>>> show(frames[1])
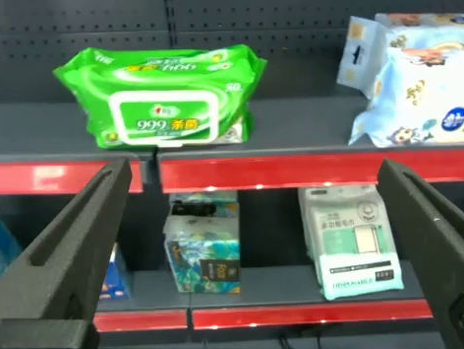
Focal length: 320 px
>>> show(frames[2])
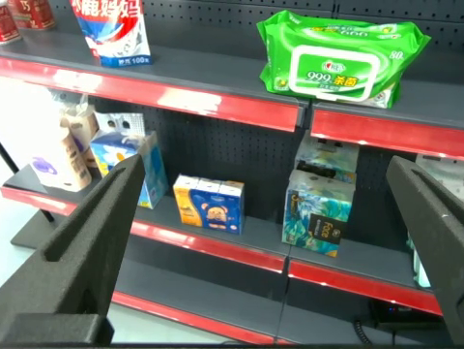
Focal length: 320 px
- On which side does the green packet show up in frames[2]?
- Right.
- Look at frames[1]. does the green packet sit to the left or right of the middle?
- Left.
